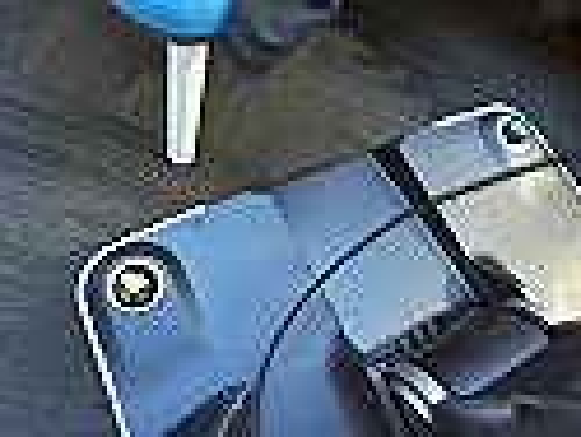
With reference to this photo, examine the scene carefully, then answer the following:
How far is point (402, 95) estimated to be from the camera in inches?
36.72

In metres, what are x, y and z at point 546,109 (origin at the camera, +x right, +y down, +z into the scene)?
(0.645, -0.276, 1.037)

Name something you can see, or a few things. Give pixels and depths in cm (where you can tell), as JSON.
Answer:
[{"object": "pale tapered leg", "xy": [183, 99], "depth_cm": 62.1}, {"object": "sofa", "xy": [174, 16]}]

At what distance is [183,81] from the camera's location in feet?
1.936

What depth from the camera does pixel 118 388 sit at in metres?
0.387

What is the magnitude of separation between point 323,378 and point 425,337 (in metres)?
0.135

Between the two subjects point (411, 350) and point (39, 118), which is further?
point (39, 118)

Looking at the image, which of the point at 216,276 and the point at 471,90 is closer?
the point at 216,276

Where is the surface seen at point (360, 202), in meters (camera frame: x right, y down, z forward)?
(0.094, -0.022, 0.560)

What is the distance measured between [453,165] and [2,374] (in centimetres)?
69.8

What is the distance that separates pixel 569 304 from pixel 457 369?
251mm

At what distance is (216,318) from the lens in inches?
16.89

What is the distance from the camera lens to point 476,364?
1.216ft

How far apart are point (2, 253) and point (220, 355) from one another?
441 mm

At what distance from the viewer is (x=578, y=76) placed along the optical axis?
110.7 cm

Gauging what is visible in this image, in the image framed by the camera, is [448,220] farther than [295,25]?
Yes

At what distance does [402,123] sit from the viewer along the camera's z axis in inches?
35.81

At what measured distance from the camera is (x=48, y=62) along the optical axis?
2.464ft
